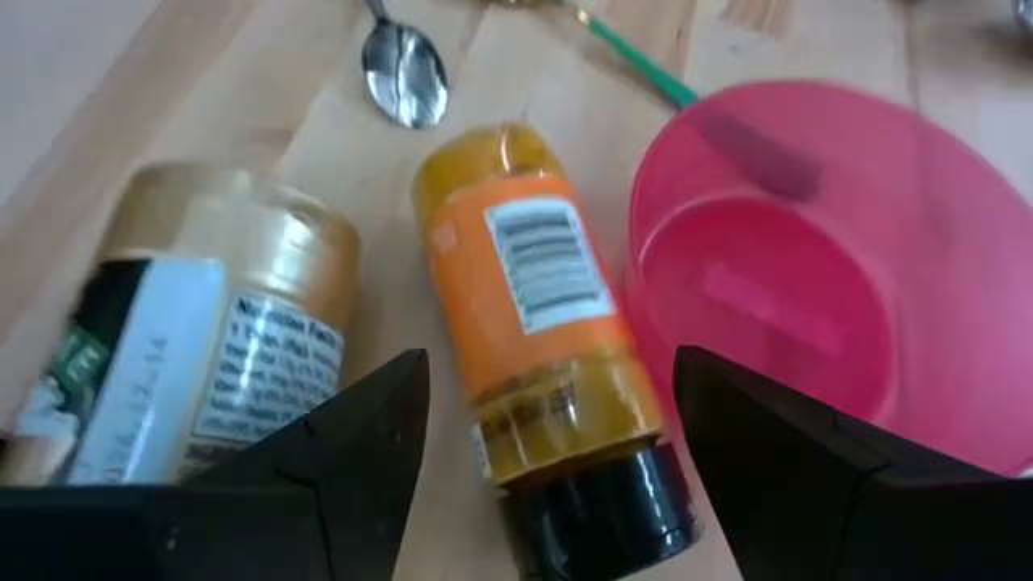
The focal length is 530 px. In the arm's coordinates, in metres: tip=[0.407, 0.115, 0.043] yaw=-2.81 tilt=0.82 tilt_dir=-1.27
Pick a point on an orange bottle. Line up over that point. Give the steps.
Orange bottle: at (541, 315)
Where the gripper would land: (562, 381)
Gap right in the picture ≈ -0.004 m
Gap up in the picture ≈ 0.014 m
Picture right, in the arm's axes = (cos(yaw), sin(yaw)) = (cos(-2.81), sin(-2.81)) = (-0.946, -0.326)
Picture up, in the arm's axes = (-sin(yaw), cos(yaw)) = (0.326, -0.946)
Move = gap right × picture right + gap up × picture up = -0.004 × (-0.946, -0.326) + 0.014 × (0.326, -0.946) = (0.008, -0.012) m
New position = tip + move = (0.407, 0.115) + (0.008, -0.012) = (0.415, 0.103) m
Distance to move = √(0.008² + (-0.012)²) = 0.014 m
Already lined up (within 0.02 m)? 0.014 < 0.02, so yes
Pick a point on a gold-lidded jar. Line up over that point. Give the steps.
Gold-lidded jar: at (212, 355)
Where the gripper would land: (562, 381)
Gap right in the picture ≈ -0.069 m
Gap up in the picture ≈ 0.000 m
Picture right, in the arm's axes = (cos(yaw), sin(yaw)) = (cos(-2.81), sin(-2.81)) = (-0.946, -0.326)
Picture up, in the arm's axes = (-sin(yaw), cos(yaw)) = (0.326, -0.946)
Move = gap right × picture right + gap up × picture up = -0.069 × (-0.946, -0.326) + 0.000 × (0.326, -0.946) = (0.065, 0.022) m
New position = tip + move = (0.407, 0.115) + (0.065, 0.022) = (0.472, 0.137) m
Distance to move = √(0.065² + 0.022²) = 0.069 m
Already lined up (within 0.02 m)? 0.069 ≥ 0.02, so no
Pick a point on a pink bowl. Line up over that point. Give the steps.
Pink bowl: at (793, 276)
Where the gripper would land: (562, 381)
Gap right in the picture ≈ 0.089 m
Gap up in the picture ≈ 0.052 m
Picture right, in the arm's axes = (cos(yaw), sin(yaw)) = (cos(-2.81), sin(-2.81)) = (-0.946, -0.326)
Picture up, in the arm's axes = (-sin(yaw), cos(yaw)) = (0.326, -0.946)
Move = gap right × picture right + gap up × picture up = 0.089 × (-0.946, -0.326) + 0.052 × (0.326, -0.946) = (-0.067, -0.078) m
New position = tip + move = (0.407, 0.115) + (-0.067, -0.078) = (0.340, 0.037) m
Distance to move = √((-0.067)² + (-0.078)²) = 0.103 m
Already lined up (within 0.02 m)? 0.103 ≥ 0.02, so no
